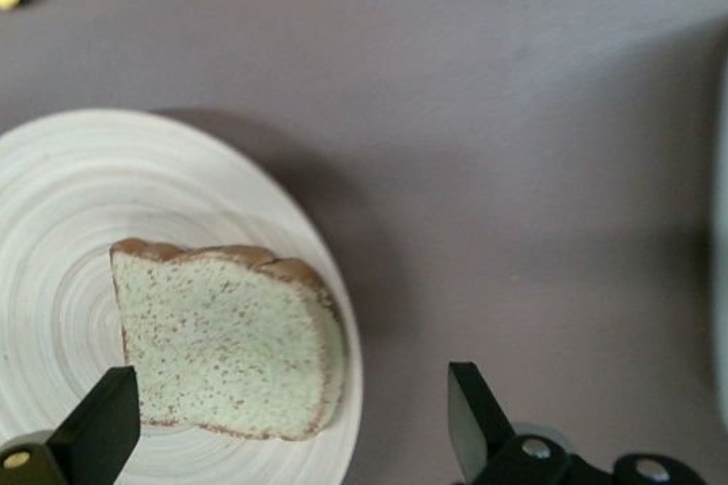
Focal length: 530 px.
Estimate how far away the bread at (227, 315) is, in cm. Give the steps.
Physical span ~ 11.2 cm
Endpoints: (221, 434), (232, 246)
Apparent span = sqrt((232 - 221)**2 + (434 - 246)**2) = 188 px
Depth = focal length * physical span / apparent span = 530 * 11.2 / 188 = 31.6 cm
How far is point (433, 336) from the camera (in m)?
0.310
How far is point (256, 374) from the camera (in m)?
0.290
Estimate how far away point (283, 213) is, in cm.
28.3
